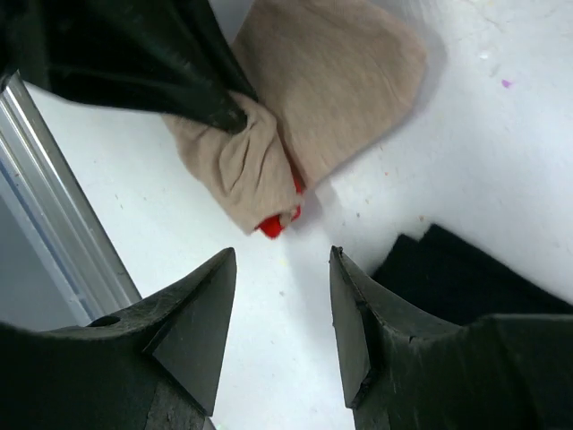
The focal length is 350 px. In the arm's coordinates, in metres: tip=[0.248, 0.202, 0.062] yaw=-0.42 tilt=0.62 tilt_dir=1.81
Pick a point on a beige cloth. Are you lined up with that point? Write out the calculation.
Beige cloth: pixel (335, 66)
Going straight down, the gripper lands at: (323, 213)
Gap right in the picture: about 0.008 m
Gap up in the picture: about 0.075 m
Picture right, in the arm's axes = (cos(yaw), sin(yaw)) = (cos(-0.42), sin(-0.42)) = (0.913, -0.408)
Picture up, in the arm's axes = (-sin(yaw), cos(yaw)) = (0.408, 0.913)
Move = gap right * picture right + gap up * picture up = 0.008 * (0.913, -0.408) + 0.075 * (0.408, 0.913) = (0.038, 0.065) m
New position = tip + move = (0.248, 0.202) + (0.038, 0.065) = (0.286, 0.267) m
Length of the move = sqrt(0.038^2 + 0.065^2) = 0.075 m
Lined up (within 0.02 m)? 0.075 >= 0.02, so no
